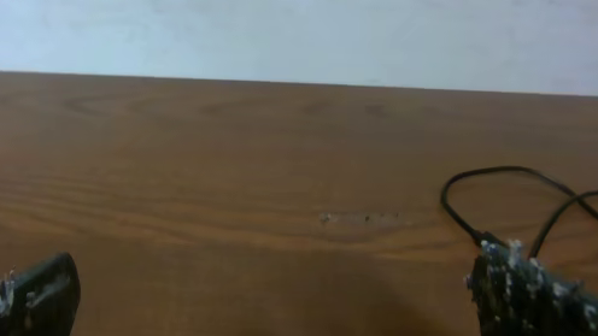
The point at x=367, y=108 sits 55 centimetres from the camera.
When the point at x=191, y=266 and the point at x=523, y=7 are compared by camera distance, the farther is the point at x=523, y=7.
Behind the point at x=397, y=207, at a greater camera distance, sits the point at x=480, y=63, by 21 centimetres.
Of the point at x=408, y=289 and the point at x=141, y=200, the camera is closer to the point at x=408, y=289.
